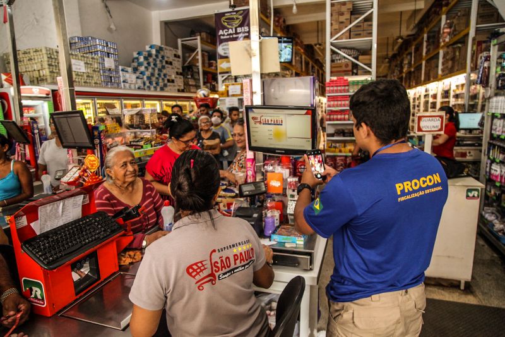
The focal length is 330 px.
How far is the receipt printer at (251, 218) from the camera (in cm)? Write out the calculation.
Edges: (234, 210), (263, 233)
True span: about 24.3 cm
Span in pixels = sqrt((263 - 234)^2 + (233 - 210)^2) = 37 px
Distance = focal length * true span / span in pixels = 330 * 24.3 / 37 = 216.7 cm
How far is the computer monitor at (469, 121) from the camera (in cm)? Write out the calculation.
Edges: (458, 117), (481, 117)
True span: about 37.0 cm
Span in pixels = 481 - 458 = 23 px
Distance = focal length * true span / span in pixels = 330 * 37.0 / 23 = 530.9 cm
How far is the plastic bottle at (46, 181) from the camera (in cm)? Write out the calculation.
Edges: (44, 171), (47, 194)
True span: about 22.8 cm
Span in pixels = sqrt((47 - 44)^2 + (194 - 171)^2) = 23 px
Distance = focal length * true span / span in pixels = 330 * 22.8 / 23 = 327.1 cm
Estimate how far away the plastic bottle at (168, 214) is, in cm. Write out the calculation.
Edges: (168, 200), (166, 230)
True span: about 20.7 cm
Span in pixels = sqrt((168 - 166)^2 + (230 - 200)^2) = 30 px
Distance = focal length * true span / span in pixels = 330 * 20.7 / 30 = 227.7 cm
